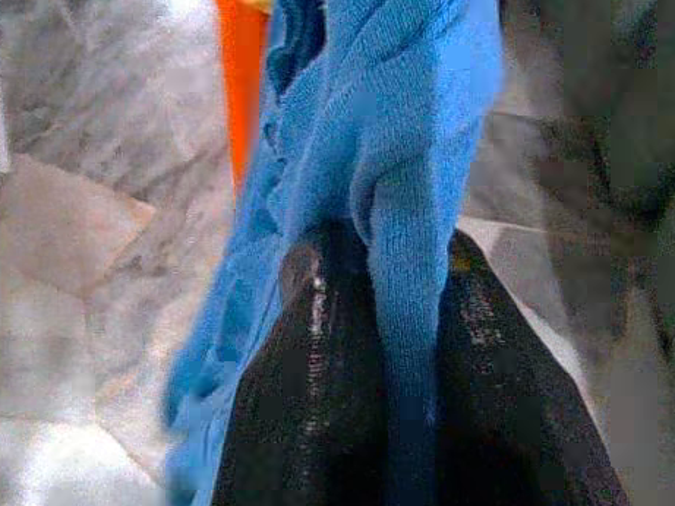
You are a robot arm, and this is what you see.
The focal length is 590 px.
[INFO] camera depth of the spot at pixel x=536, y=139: 108.0 centimeters
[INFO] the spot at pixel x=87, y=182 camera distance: 101.8 centimeters
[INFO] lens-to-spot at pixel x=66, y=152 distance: 105.4 centimeters
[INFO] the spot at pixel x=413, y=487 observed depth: 6.7 centimeters
